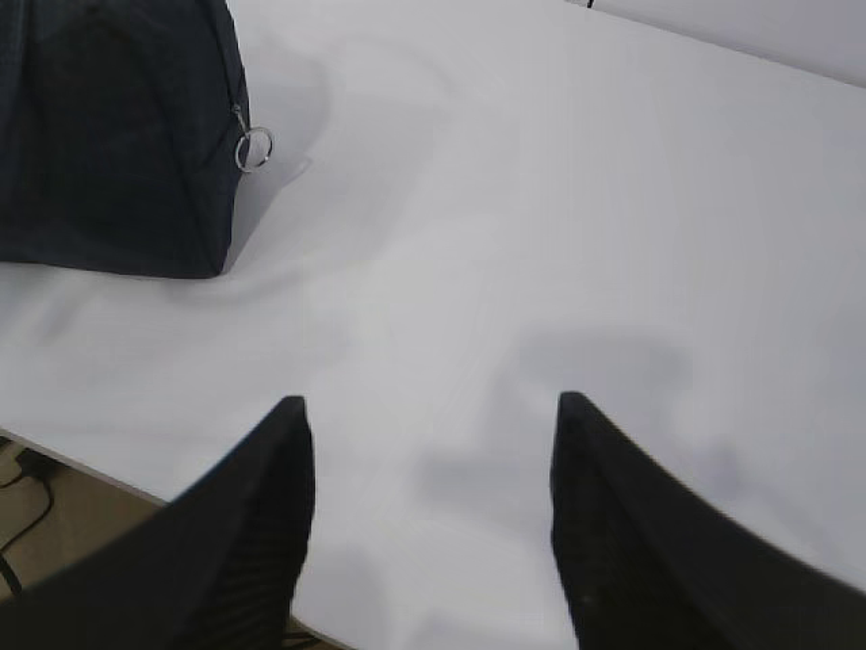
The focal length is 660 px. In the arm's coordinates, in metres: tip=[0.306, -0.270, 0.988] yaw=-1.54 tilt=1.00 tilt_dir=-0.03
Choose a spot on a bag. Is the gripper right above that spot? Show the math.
Bag: at (125, 107)
Spot straight below the gripper: (377, 626)
Error right in the picture ≈ -0.134 m
Error up in the picture ≈ 0.216 m
Picture right, in the arm's axes = (cos(yaw), sin(yaw)) = (cos(-1.54), sin(-1.54)) = (0.031, -1.000)
Picture up, in the arm's axes = (-sin(yaw), cos(yaw)) = (1.000, 0.031)
Move = error right × picture right + error up × picture up = -0.134 × (0.031, -1.000) + 0.216 × (1.000, 0.031) = (0.212, 0.141) m
New position = tip + move = (0.306, -0.270) + (0.212, 0.141) = (0.518, -0.129) m
Length of the move = √(0.212² + 0.141²) = 0.255 m
Lined up (within 0.02 m)? 0.255 ≥ 0.02, so no
